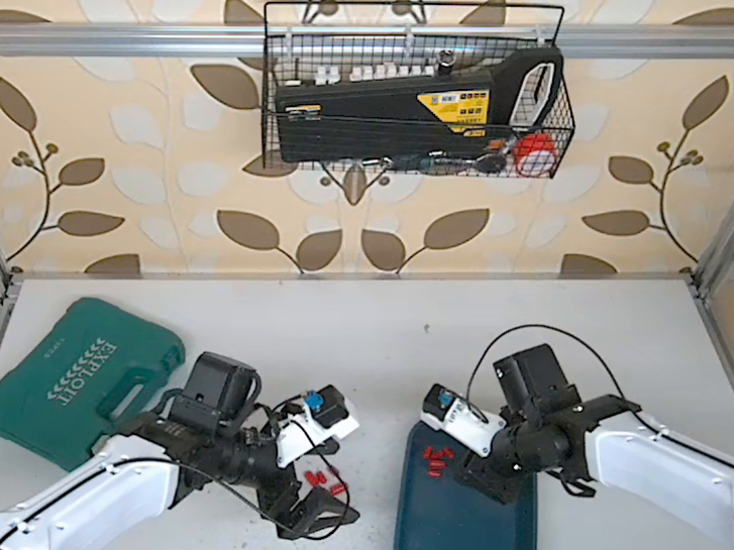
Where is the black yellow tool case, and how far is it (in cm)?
(460, 111), 84.9 cm
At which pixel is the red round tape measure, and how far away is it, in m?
(534, 152), 0.877 m
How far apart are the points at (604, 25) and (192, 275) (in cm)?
71.5
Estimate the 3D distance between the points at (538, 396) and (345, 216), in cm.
52.4
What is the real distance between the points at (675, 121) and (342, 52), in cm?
48.9
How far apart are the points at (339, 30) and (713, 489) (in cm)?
68.1
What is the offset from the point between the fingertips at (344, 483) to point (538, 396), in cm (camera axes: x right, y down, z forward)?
19.1, -10.3, -8.0
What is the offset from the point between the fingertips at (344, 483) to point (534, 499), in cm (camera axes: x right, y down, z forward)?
23.6, 3.3, 7.8
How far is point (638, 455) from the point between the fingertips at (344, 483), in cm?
32.4
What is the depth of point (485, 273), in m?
1.27
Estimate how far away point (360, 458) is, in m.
1.02
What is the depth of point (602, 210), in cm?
115.5
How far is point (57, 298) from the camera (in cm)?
120.5
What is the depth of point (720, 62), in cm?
97.5
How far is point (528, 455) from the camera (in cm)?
78.1
